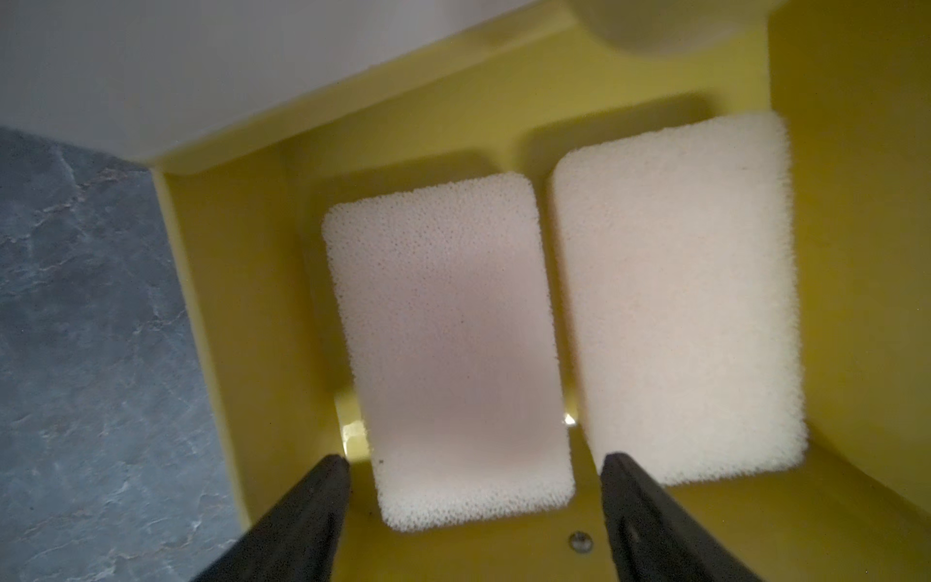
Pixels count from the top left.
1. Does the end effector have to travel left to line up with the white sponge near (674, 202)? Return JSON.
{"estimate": false}
